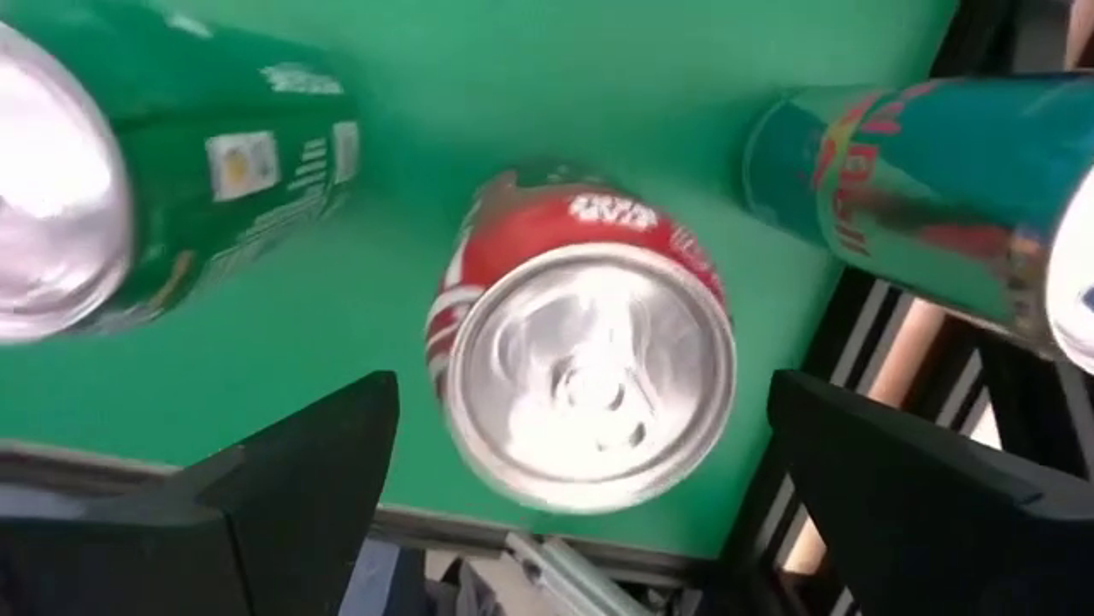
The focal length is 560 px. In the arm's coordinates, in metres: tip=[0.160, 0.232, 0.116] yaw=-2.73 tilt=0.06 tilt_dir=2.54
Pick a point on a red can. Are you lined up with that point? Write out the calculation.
Red can: pixel (587, 363)
Going straight down, the gripper lands at: (597, 396)
Gap right in the picture ≈ -0.003 m
Gap up in the picture ≈ 0.010 m
Picture right, in the arm's axes = (cos(yaw), sin(yaw)) = (cos(-2.73), sin(-2.73)) = (-0.916, -0.400)
Picture up, in the arm's axes = (-sin(yaw), cos(yaw)) = (0.400, -0.916)
Move = gap right × picture right + gap up × picture up = -0.003 × (-0.916, -0.400) + 0.010 × (0.400, -0.916) = (0.007, -0.008) m
Goal = tip + move = (0.160, 0.232) + (0.007, -0.008) = (0.167, 0.224) m
Length of the move = √(0.007² + (-0.008)²) = 0.011 m
Lined up (within 0.02 m)? 0.011 < 0.02, so yes
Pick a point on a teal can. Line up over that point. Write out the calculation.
Teal can: pixel (925, 204)
Going straight down, the gripper lands at: (597, 396)
Gap right in the picture ≈ 0.067 m
Gap up in the picture ≈ 0.034 m
Picture right, in the arm's axes = (cos(yaw), sin(yaw)) = (cos(-2.73), sin(-2.73)) = (-0.916, -0.400)
Picture up, in the arm's axes = (-sin(yaw), cos(yaw)) = (0.400, -0.916)
Move = gap right × picture right + gap up × picture up = 0.067 × (-0.916, -0.400) + 0.034 × (0.400, -0.916) = (-0.048, -0.058) m
Goal = tip + move = (0.160, 0.232) + (-0.048, -0.058) = (0.112, 0.174) m
Length of the move = √((-0.048)² + (-0.058)²) = 0.075 m
Lined up before moving (within 0.02 m)? 0.075 ≥ 0.02, so no
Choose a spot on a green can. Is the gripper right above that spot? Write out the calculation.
Green can: pixel (171, 171)
Going straight down, the gripper lands at: (597, 396)
Gap right in the picture ≈ -0.074 m
Gap up in the picture ≈ 0.044 m
Picture right, in the arm's axes = (cos(yaw), sin(yaw)) = (cos(-2.73), sin(-2.73)) = (-0.916, -0.400)
Picture up, in the arm's axes = (-sin(yaw), cos(yaw)) = (0.400, -0.916)
Move = gap right × picture right + gap up × picture up = -0.074 × (-0.916, -0.400) + 0.044 × (0.400, -0.916) = (0.085, -0.011) m
Goal = tip + move = (0.160, 0.232) + (0.085, -0.011) = (0.245, 0.221) m
Length of the move = √(0.085² + (-0.011)²) = 0.086 m
Lined up (within 0.02 m)? 0.086 ≥ 0.02, so no
